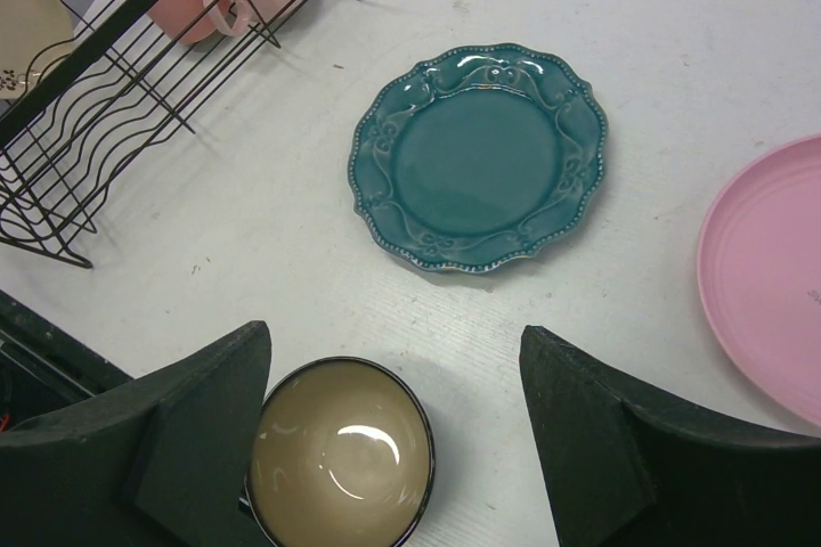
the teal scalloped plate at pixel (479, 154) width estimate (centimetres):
20.1
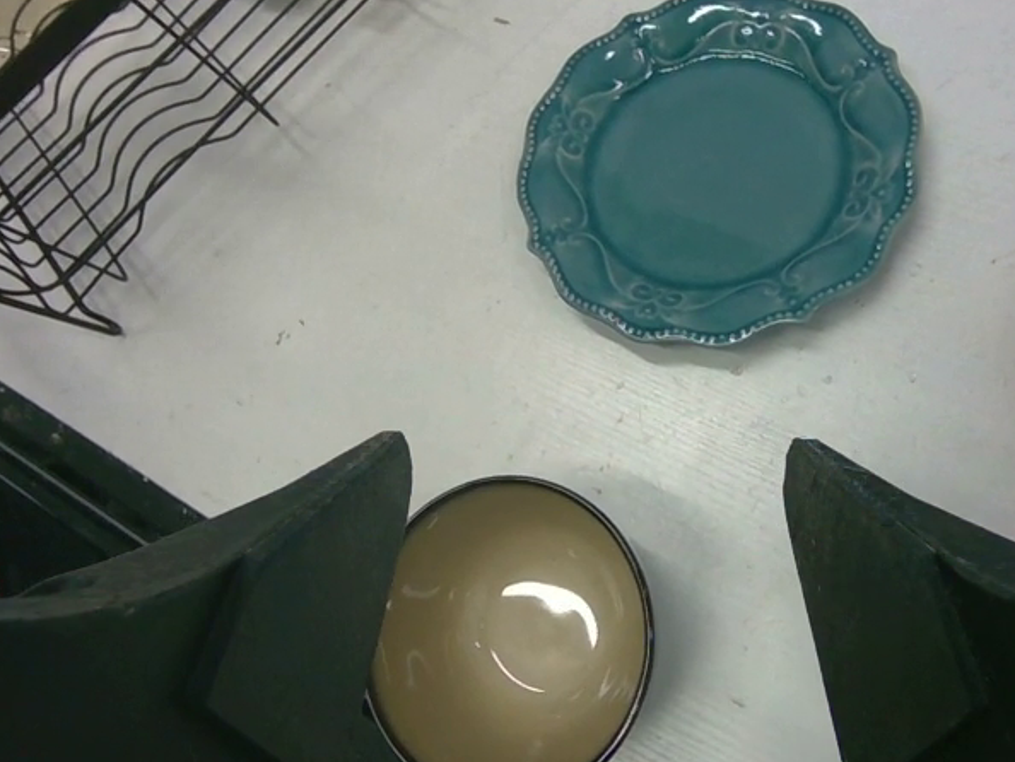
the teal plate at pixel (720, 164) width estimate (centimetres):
20.0
